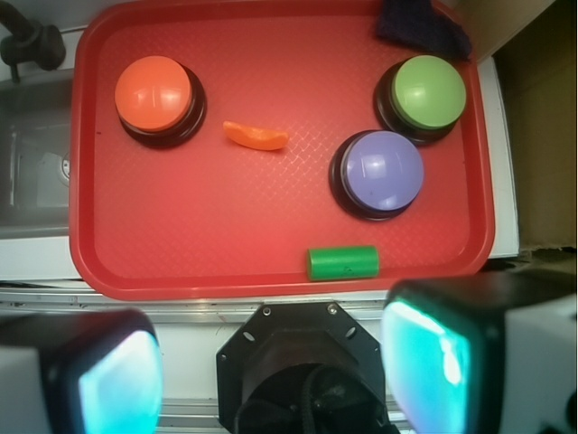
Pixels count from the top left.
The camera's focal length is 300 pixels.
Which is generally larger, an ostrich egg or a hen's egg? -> An ostrich egg is generally larger than a hen's egg.
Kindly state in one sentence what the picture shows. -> The picture shows a view from above of a red tray holding several colourful objects beside a small grey sink, with parts of a gripper in the foreground.
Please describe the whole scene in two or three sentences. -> A red tray holds three dome-topped objects with dark bases, coloured orange, green and purple, along with a small curved orange item, a green cylinder and a dark cloth at its upper right corner. A grey sink with a dark faucet is partly visible on the left, and a brown surface lies on the right. Parts of the gripper, with glowing blue-green surfaces, appear along the bottom of the image.
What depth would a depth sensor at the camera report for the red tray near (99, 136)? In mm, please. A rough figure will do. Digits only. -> 292
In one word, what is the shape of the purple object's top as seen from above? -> Round
